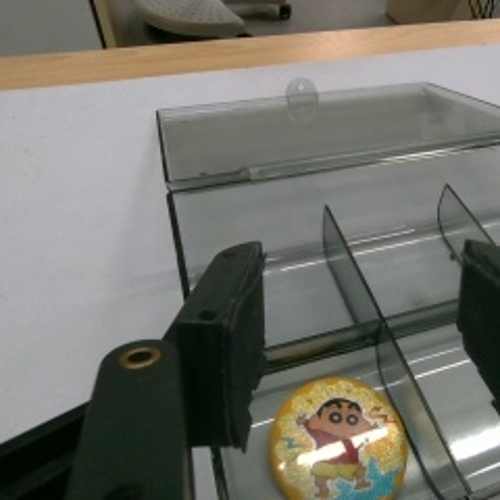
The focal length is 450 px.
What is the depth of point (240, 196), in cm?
17.9
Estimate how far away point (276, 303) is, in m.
0.186
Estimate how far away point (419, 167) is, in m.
0.199
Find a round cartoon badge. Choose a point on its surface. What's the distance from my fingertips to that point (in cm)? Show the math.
Where the fingertips would meet: at (355, 280), depth ≈ 11.4 cm
Round cartoon badge: at (340, 446), depth ≈ 14.2 cm
Forward = object depth − fingertip depth = 14.2 − 11.4 = 2.8 cm
Right of the fingertips ≈ -0.2 cm
Down from the fingertips ≈ 5.5 cm
Distance = √(forward² + right² + down²) = √(2.8² + (-0.2)² + 5.5²) = 6.2 cm
